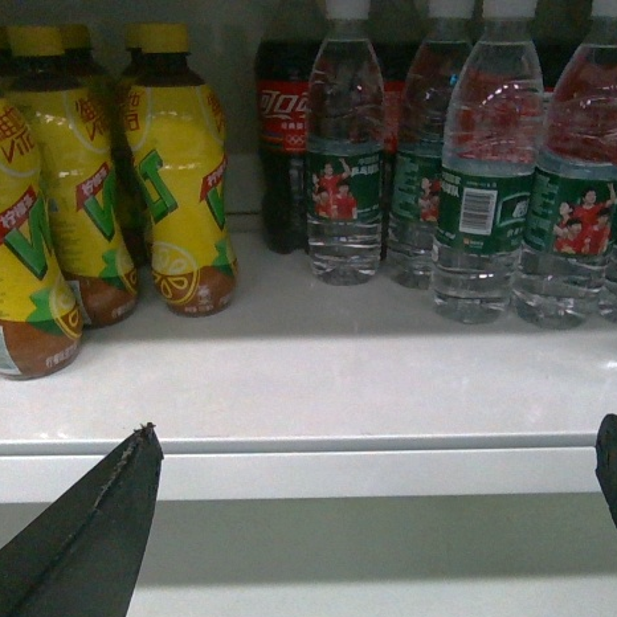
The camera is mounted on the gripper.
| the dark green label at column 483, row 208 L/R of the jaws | Right |
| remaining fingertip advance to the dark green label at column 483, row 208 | 27.6 cm |
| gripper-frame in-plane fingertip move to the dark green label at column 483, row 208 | Right by 9.9 cm, then down by 4.1 cm |
